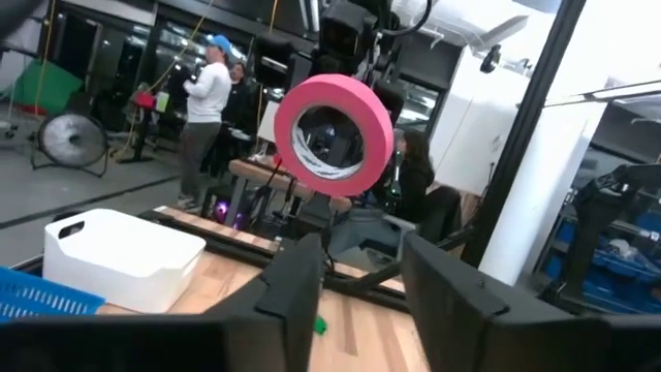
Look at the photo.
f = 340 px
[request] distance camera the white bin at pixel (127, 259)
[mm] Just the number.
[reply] 577
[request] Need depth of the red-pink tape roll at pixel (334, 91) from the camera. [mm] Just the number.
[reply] 292
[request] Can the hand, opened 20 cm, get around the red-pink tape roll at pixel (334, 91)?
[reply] Yes
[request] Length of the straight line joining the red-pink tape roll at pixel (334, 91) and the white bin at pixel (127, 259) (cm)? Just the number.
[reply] 50.2
